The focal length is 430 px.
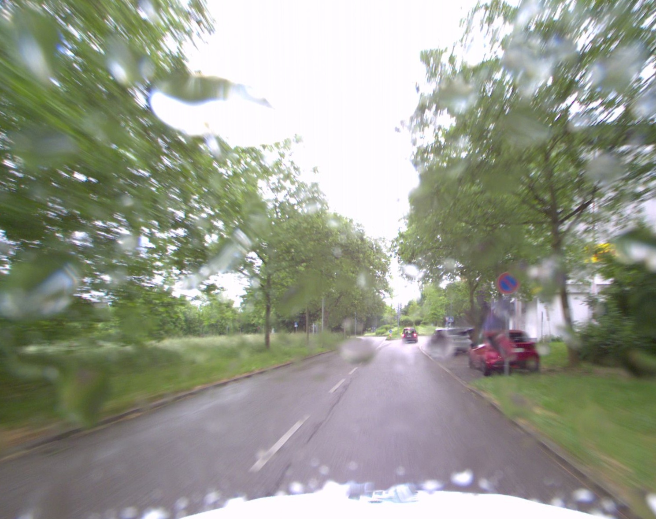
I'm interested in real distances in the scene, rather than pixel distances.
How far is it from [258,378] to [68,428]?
8.05 metres

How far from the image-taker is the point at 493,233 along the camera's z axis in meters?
22.5

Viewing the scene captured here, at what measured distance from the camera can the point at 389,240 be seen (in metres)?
27.5

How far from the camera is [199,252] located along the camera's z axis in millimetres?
16610

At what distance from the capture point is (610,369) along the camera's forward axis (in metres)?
12.5

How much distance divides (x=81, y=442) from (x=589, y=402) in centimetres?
811

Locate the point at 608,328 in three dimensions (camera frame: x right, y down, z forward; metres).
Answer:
(11.69, 2.75, 16.32)

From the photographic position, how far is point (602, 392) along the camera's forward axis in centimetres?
769

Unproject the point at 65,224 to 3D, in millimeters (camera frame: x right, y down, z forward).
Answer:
(-4611, -541, 8450)

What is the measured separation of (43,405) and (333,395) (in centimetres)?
549

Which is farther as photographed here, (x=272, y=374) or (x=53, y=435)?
(x=272, y=374)

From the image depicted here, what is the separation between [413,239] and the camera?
22.4m

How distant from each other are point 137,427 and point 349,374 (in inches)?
352

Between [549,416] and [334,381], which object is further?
[334,381]

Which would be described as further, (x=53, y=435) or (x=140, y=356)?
(x=140, y=356)

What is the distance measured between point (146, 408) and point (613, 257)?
1611 centimetres

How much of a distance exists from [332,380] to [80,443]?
780 centimetres

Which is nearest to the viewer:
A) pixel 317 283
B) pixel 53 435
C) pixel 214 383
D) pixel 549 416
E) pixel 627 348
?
pixel 549 416

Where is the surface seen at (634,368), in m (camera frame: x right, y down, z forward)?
(10.35, 3.55, 12.96)

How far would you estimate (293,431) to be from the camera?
6.42 metres

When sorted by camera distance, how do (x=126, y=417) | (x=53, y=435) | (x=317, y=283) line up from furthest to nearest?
(x=317, y=283)
(x=126, y=417)
(x=53, y=435)

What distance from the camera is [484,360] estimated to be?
12.6m

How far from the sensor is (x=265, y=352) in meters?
25.5
